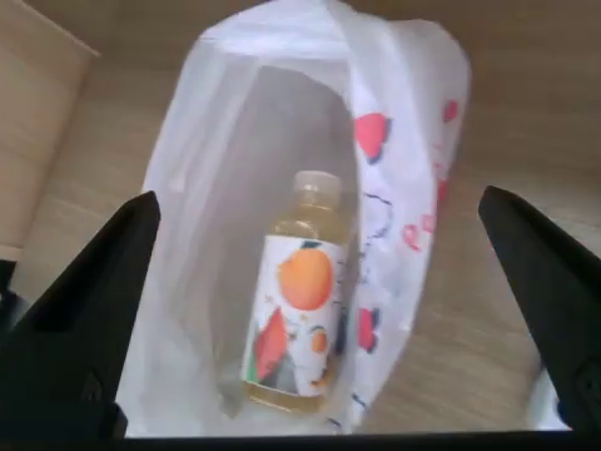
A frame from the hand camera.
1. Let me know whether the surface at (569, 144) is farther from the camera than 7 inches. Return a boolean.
True
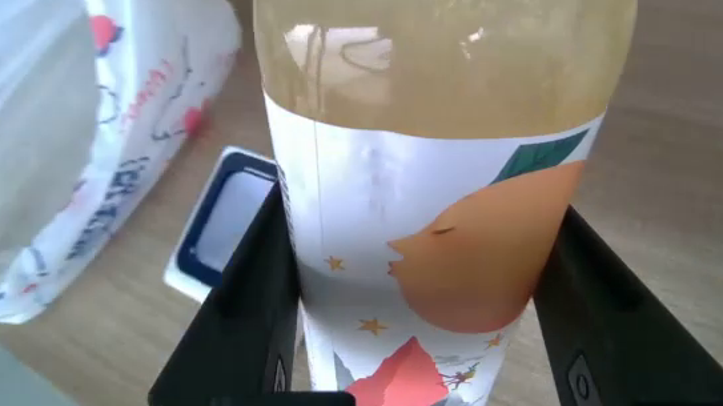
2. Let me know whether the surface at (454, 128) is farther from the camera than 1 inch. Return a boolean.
True
